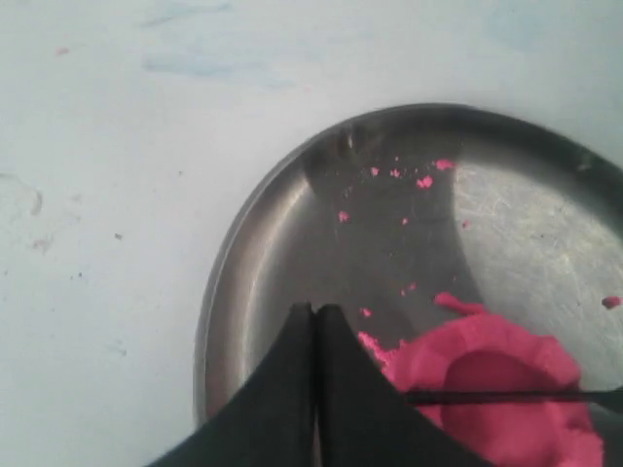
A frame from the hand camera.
Camera distance of the surface at (427, 138)? (in inches) -> 10.2 inches
Camera distance of the surface at (185, 428)? (in inches) -> 6.7 inches
Camera distance of the surface at (57, 171)? (in inches) -> 8.3 inches
Camera distance of the surface at (548, 34)? (in inches) -> 13.7 inches
Camera distance of the surface at (415, 83)? (in inches) -> 11.4 inches
Camera distance of the surface at (41, 306)? (in inches) -> 7.1 inches
Depth reading at the surface at (447, 173)? (in inches) -> 10.1 inches
